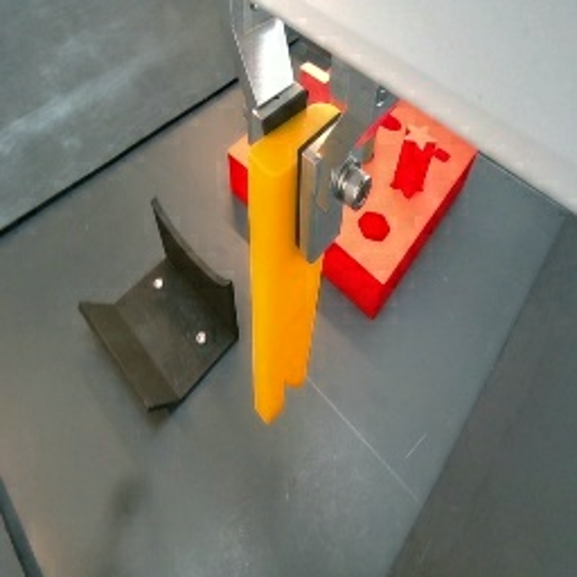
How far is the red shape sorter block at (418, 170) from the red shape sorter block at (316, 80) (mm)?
146
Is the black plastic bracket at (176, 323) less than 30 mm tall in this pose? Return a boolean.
false
